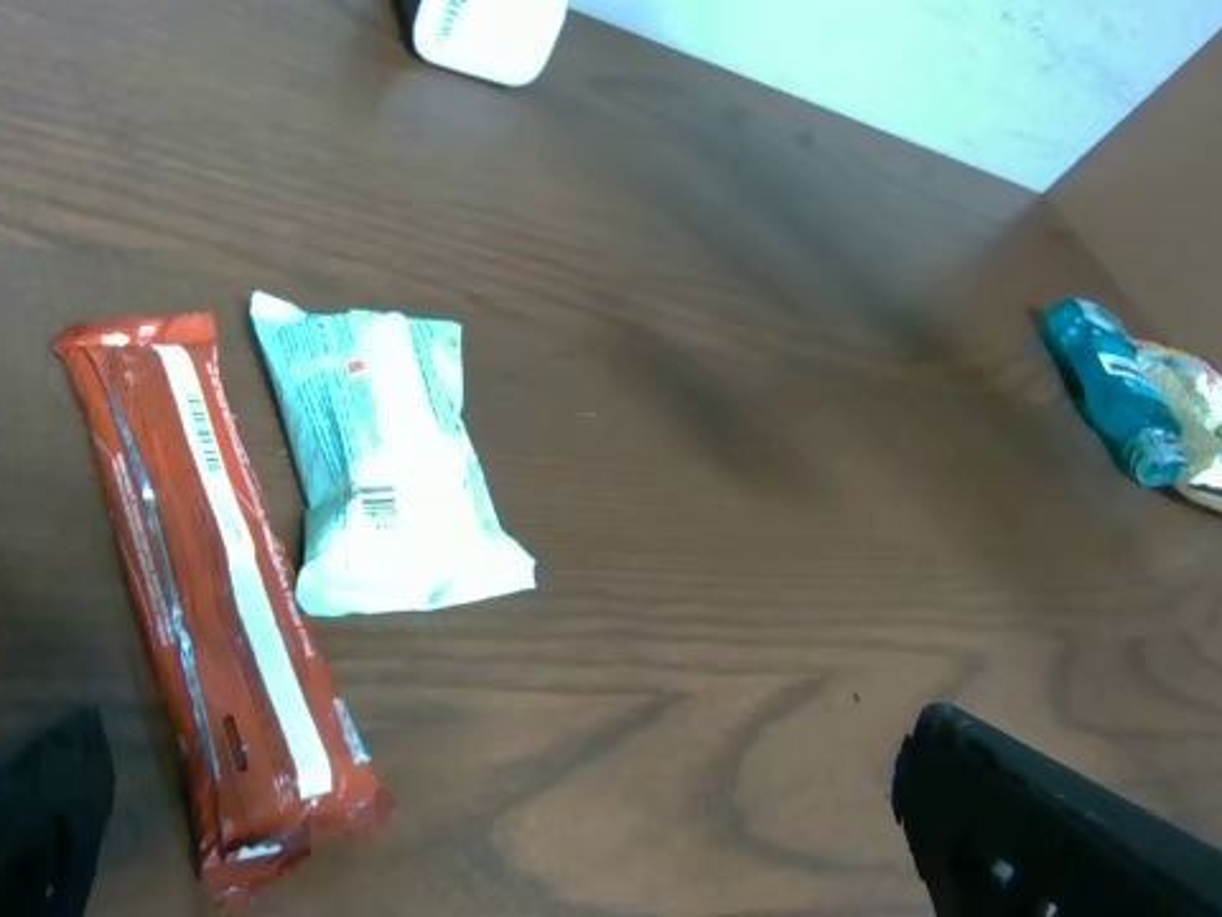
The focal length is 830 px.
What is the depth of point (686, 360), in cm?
43.1
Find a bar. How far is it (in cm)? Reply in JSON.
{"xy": [210, 599], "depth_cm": 22.8}
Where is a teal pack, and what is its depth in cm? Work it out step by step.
Pixel: (1118, 393)
Endpoints: (1064, 302), (1170, 485)
Size in pixels = sqrt((1170 - 1064)^2 + (485 - 302)^2) = 211 px
Physical size: about 17.0 cm
Distance from the camera = focal length * physical size / size in pixels = 830 * 17.0 / 211 = 66.9 cm
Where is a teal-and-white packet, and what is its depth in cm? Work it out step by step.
Pixel: (380, 459)
Endpoints: (370, 312), (420, 611)
Size in pixels = sqrt((420 - 370)^2 + (611 - 312)^2) = 303 px
Physical size: about 10.2 cm
Distance from the camera = focal length * physical size / size in pixels = 830 * 10.2 / 303 = 27.9 cm
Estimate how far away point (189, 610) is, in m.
0.225
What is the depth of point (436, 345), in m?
0.289
